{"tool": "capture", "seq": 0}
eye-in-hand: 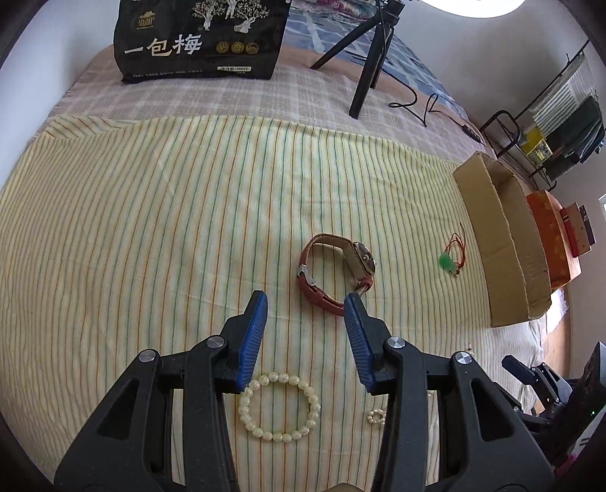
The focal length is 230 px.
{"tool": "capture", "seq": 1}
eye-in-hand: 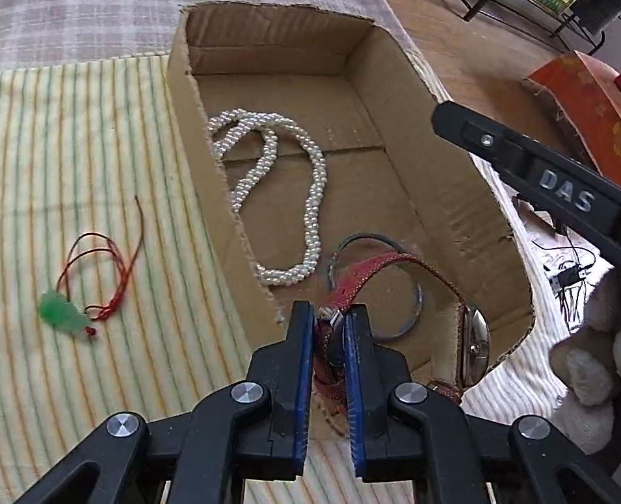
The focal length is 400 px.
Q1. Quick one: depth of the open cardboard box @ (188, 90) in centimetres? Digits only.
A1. 18.1

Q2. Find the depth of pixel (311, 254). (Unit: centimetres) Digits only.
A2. 23.0

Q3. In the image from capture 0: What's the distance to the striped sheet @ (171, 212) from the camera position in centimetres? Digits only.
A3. 16.0

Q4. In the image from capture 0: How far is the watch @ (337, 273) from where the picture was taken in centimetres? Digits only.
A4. 18.5

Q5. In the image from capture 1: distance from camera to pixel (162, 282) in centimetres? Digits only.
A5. 19.6

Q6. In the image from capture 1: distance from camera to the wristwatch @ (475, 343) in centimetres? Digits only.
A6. 12.9

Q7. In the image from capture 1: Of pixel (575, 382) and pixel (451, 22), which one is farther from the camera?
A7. pixel (451, 22)

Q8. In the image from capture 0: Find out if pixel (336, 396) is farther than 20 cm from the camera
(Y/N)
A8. N.

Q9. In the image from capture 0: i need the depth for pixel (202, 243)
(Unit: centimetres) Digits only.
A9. 16.0

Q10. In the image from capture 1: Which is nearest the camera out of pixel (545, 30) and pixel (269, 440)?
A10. pixel (269, 440)

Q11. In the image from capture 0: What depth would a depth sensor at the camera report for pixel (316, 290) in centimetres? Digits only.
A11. 15.7

